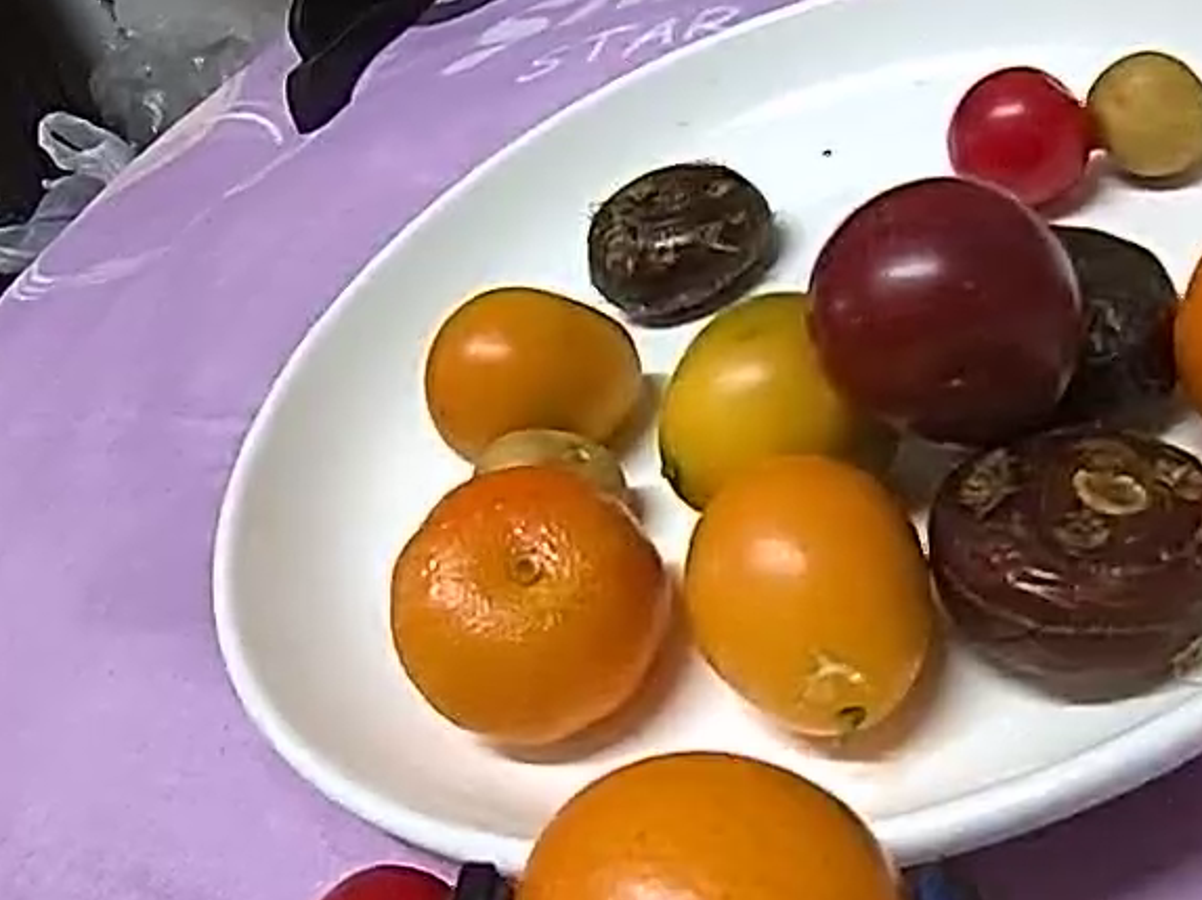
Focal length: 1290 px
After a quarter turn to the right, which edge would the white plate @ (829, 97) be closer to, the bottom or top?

Bottom.

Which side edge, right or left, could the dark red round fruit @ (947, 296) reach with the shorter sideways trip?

Right.

